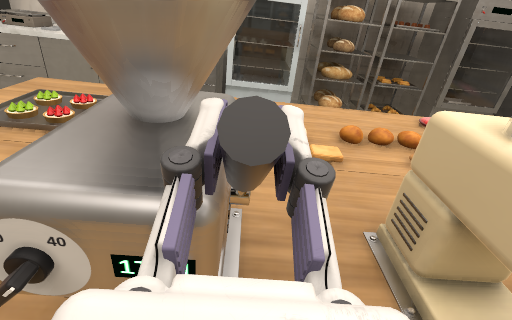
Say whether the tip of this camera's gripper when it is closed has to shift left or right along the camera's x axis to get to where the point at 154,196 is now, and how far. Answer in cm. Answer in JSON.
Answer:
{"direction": "left", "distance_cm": 6.7}

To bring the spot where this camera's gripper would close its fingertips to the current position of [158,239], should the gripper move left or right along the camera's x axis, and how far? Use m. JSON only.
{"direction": "left", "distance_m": 0.024}

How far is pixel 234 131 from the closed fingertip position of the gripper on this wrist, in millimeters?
41

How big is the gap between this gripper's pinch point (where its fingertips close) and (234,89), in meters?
2.515

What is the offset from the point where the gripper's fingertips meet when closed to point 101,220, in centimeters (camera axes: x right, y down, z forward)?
(-9.9, 5.1, 4.6)

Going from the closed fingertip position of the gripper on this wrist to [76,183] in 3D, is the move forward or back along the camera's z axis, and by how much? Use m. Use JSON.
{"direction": "forward", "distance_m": 0.055}

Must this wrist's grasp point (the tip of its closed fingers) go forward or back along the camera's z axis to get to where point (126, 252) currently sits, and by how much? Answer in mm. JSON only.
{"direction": "forward", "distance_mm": 59}

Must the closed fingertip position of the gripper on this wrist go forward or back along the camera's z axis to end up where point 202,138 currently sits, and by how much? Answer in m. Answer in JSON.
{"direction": "back", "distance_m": 0.025}

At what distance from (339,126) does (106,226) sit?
38.67 inches

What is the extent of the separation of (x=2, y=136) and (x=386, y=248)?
94.3cm

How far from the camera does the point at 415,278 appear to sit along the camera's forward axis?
0.415 meters

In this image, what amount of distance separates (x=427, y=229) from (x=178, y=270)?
0.414m

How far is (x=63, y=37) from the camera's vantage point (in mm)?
2310

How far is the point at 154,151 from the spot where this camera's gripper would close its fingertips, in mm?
137

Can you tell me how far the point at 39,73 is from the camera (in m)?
2.454

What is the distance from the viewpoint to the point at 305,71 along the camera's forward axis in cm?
302.8

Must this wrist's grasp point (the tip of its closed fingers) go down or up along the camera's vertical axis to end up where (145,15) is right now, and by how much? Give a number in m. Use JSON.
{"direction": "up", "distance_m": 0.092}

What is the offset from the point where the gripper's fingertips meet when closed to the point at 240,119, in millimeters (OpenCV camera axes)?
(-2, -4, -39)

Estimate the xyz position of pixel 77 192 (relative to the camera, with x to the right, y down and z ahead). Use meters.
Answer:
(-0.120, 0.022, 0.185)

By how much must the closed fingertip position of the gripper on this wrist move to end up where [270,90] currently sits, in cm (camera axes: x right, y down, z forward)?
(13.8, -63.8, 243.1)
